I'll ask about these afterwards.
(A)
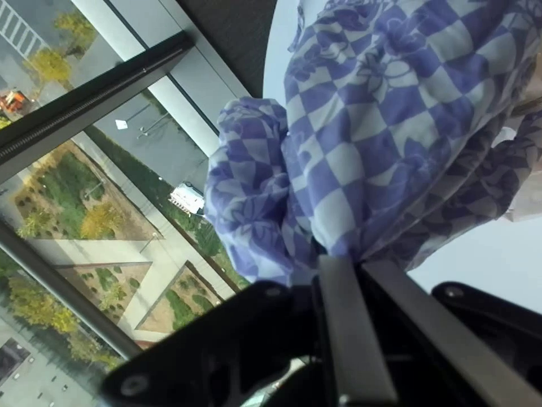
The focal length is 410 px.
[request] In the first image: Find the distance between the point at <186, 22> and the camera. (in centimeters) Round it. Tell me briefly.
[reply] Approximately 143 centimetres.
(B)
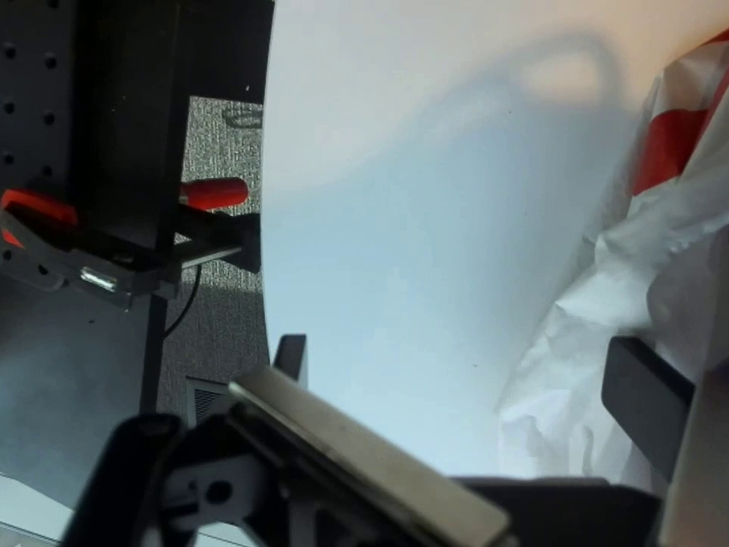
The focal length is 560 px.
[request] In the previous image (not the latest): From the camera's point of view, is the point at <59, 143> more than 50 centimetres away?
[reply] Yep.
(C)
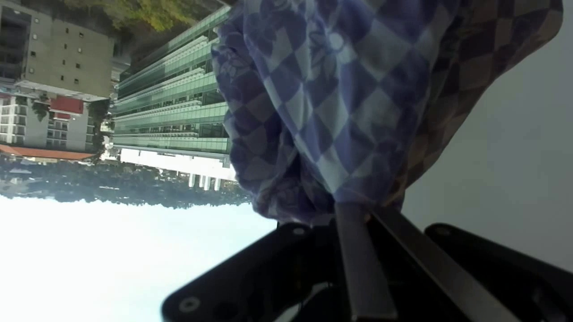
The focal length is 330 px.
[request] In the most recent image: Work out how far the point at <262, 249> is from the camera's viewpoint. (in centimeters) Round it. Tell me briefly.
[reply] 10 centimetres.
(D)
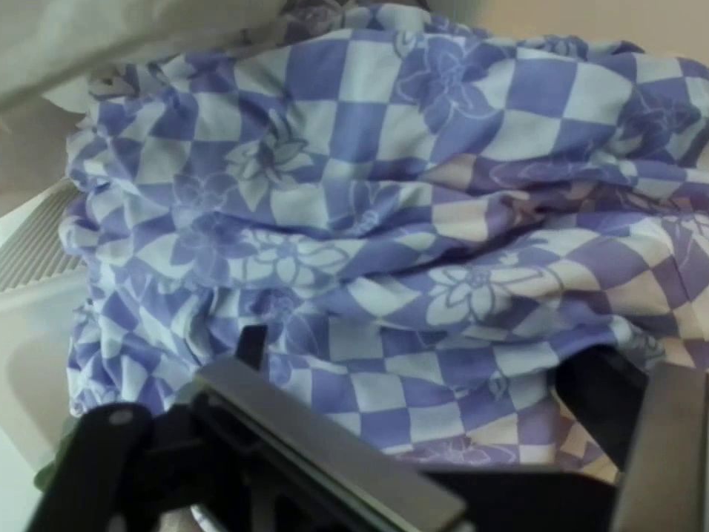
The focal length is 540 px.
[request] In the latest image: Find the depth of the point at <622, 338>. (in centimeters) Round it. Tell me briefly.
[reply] 13 centimetres from the camera.
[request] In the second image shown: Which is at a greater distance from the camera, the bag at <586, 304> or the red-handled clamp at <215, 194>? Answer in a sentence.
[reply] The red-handled clamp sits farther back.
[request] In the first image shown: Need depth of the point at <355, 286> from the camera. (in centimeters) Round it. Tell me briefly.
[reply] Estimated at 12 centimetres.
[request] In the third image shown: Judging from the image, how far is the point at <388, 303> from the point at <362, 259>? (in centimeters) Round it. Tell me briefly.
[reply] 2 centimetres
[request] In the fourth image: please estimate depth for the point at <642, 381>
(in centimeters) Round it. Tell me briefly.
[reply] 13 centimetres or so.
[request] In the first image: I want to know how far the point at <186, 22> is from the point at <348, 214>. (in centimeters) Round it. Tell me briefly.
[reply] Looks like 147 centimetres.
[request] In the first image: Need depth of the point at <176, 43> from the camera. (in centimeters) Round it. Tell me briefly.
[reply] 138 centimetres or so.
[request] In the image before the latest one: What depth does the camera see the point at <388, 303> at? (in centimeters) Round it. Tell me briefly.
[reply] About 7 centimetres from the camera.
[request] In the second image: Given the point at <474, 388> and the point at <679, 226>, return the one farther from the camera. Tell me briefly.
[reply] The point at <474, 388>, I'd say.
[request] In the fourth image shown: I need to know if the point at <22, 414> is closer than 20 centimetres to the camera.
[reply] Nope.
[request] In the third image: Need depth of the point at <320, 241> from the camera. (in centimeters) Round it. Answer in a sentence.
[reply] I'd say 12 centimetres.
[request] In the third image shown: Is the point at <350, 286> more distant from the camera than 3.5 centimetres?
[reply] Yep.
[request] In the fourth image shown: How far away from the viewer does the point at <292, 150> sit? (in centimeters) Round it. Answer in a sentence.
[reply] It's about 14 centimetres away.
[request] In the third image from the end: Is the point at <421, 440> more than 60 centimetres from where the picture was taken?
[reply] Nope.
